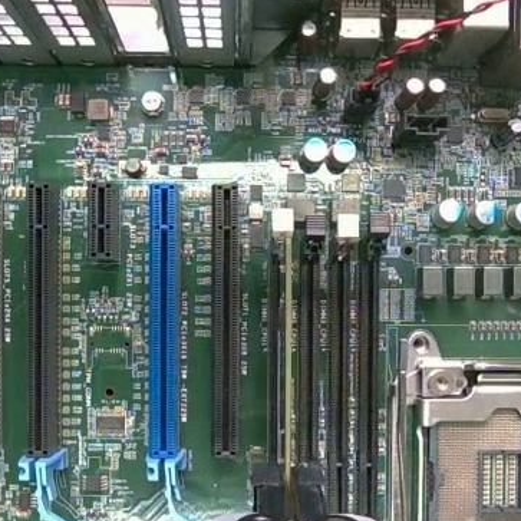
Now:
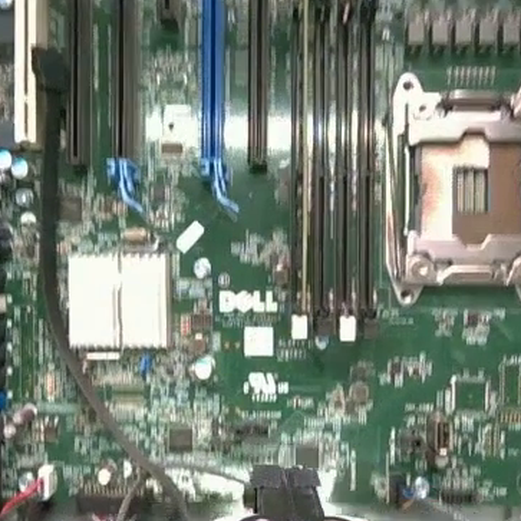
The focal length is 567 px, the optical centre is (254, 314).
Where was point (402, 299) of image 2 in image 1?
out of view
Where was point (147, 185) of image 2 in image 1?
[76, 471]
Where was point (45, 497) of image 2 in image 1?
out of view
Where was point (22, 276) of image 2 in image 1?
out of view
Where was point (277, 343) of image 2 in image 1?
out of view
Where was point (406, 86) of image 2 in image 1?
[419, 344]
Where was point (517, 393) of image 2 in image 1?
out of view
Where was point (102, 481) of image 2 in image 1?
out of view
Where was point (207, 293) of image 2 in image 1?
out of view
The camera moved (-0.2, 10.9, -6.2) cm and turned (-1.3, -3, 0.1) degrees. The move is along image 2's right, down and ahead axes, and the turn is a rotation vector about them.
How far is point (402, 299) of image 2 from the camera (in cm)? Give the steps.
In image 1: out of view, so can't triangulate
Depth by eye ≈ 25.8 cm
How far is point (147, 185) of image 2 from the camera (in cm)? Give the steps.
In image 1: (76, 471)
Lens distortion: small
Corrected for the turn = (76, 471) rotated by (1.3, 3, -0.1) degrees = (109, 455)
Disparity in y = 455 - 185 = 270 px
Pixels from centre = 455 - 314 = 141 px
Depth = (focal length * move down - pixels from centre * move ahead) / disparity = (567 * 10.9 - 141 * (-6.2)) / 270 = (6180.3 - (-874.2)) / 270 = 7054.5 / 270 = 26.1 cm
